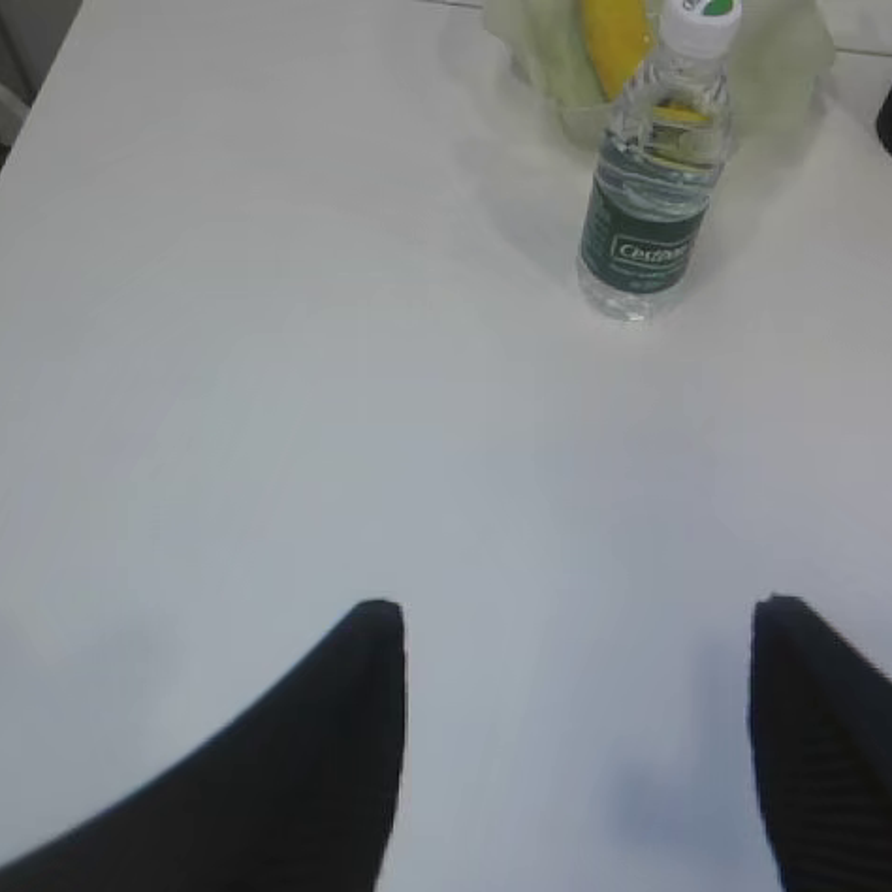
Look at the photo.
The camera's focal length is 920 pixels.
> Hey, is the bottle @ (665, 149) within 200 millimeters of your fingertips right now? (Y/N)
N.
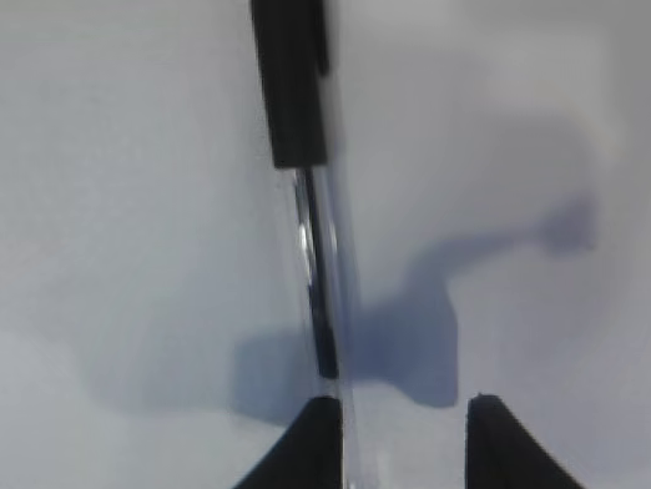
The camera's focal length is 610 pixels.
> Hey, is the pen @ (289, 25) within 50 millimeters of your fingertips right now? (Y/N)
N.
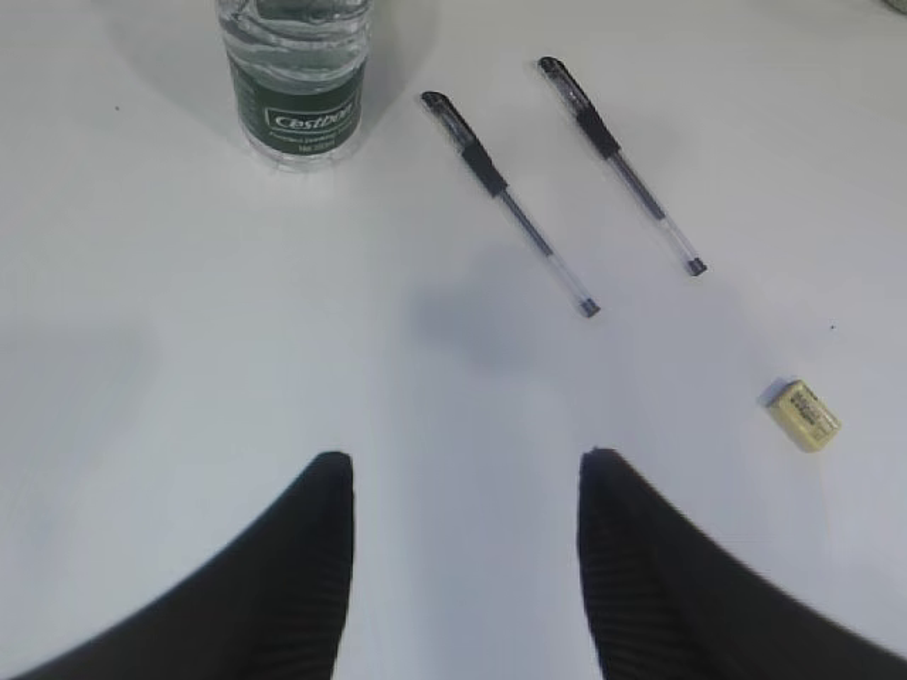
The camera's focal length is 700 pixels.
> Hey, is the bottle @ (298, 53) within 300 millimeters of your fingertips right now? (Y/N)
Y.
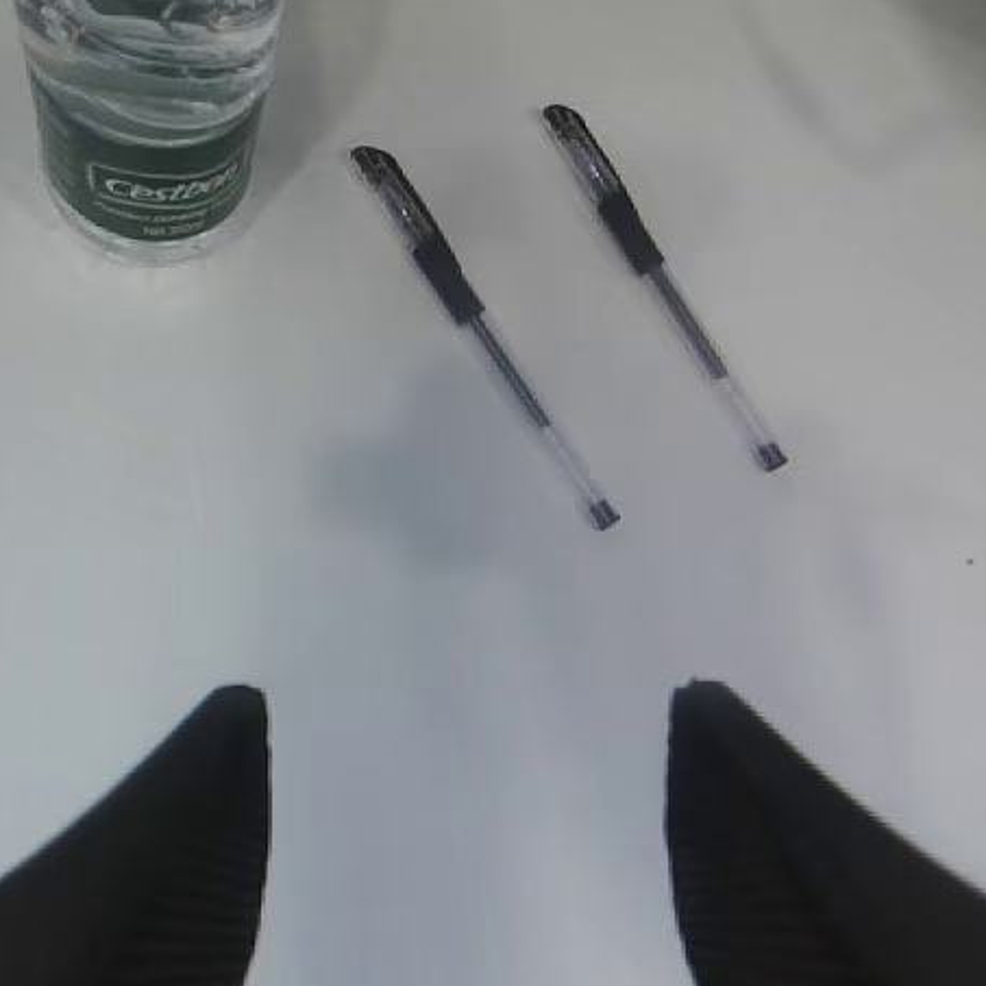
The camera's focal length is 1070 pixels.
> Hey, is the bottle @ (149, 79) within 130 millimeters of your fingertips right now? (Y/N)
N.
